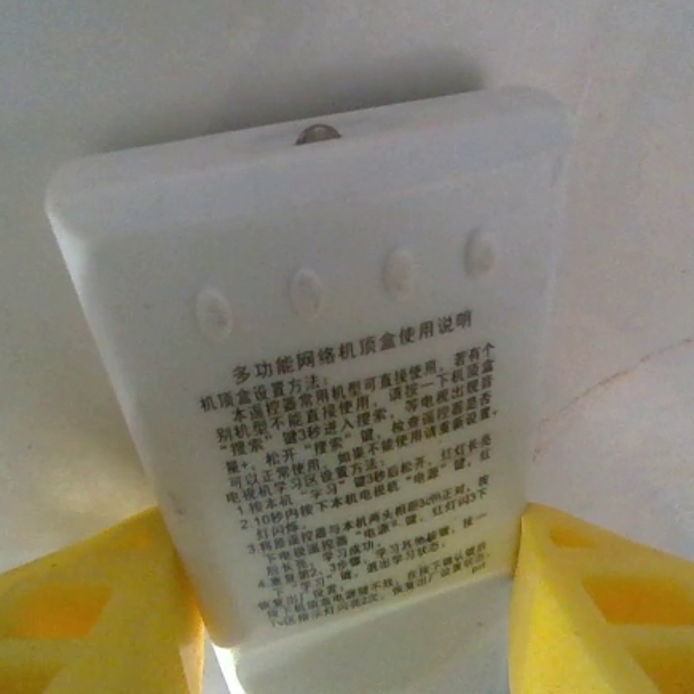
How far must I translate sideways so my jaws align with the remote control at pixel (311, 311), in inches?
left 0.2 in
